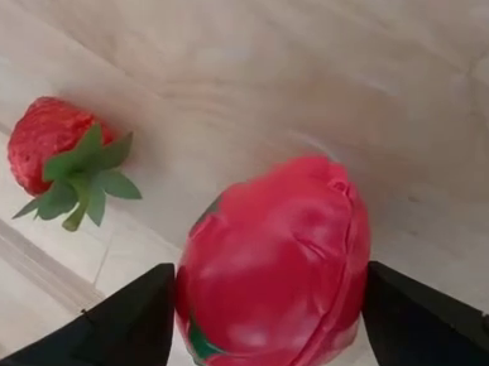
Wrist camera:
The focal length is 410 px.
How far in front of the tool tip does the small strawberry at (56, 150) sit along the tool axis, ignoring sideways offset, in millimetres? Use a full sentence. Measured along the approach axis, the fingertips are short of the small strawberry at (56, 150) by 19mm.
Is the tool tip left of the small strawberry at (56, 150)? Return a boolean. false
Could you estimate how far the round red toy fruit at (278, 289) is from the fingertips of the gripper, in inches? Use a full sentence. From the end effector fingertips to the round red toy fruit at (278, 289) it is 0.8in.
